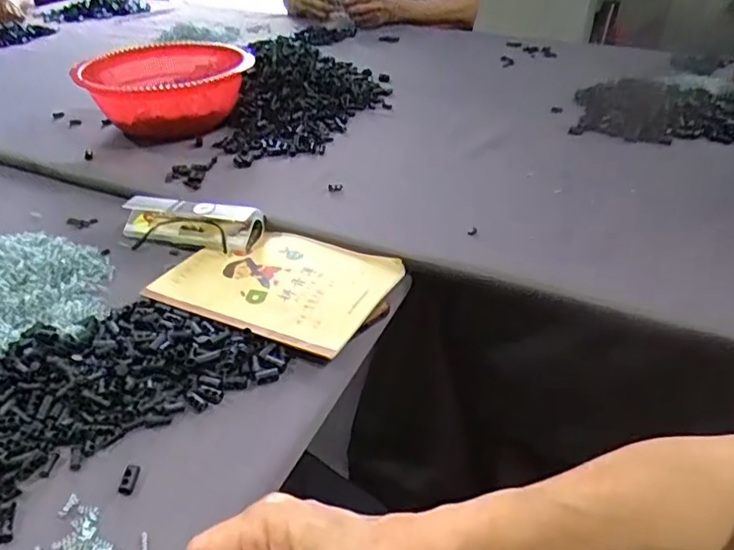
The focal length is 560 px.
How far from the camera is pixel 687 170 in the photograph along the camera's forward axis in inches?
32.41

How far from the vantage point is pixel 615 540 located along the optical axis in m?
0.302

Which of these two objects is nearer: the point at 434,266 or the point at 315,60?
the point at 434,266

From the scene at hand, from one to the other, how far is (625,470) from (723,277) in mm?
854

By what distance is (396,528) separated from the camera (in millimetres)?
267

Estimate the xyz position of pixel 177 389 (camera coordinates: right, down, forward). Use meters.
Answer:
(-0.147, 0.089, 0.436)

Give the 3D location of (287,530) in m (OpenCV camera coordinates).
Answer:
(-0.036, 0.117, 0.257)

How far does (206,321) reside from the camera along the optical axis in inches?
19.58

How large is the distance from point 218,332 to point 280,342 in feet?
0.188

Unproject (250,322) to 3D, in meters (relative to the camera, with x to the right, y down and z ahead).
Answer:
(-0.102, 0.042, 0.493)

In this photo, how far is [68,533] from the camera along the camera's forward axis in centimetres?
34.6

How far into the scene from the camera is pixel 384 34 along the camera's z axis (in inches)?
50.82

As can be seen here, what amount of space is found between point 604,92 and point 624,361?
0.595 m

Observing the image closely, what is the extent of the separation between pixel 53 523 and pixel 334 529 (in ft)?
0.680

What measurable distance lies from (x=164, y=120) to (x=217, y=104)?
0.273ft

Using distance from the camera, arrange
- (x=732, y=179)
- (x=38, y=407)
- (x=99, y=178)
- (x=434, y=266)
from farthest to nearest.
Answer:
(x=732, y=179) → (x=99, y=178) → (x=434, y=266) → (x=38, y=407)

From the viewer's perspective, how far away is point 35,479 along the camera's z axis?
1.242 feet

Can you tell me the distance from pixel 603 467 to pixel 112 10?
176.5 centimetres

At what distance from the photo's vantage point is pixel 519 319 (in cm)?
52.7

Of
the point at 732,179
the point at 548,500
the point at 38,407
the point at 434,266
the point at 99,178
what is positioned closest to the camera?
the point at 548,500

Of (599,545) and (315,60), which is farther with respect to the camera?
(315,60)

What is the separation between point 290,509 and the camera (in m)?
0.266

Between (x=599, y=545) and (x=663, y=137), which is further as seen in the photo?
(x=663, y=137)
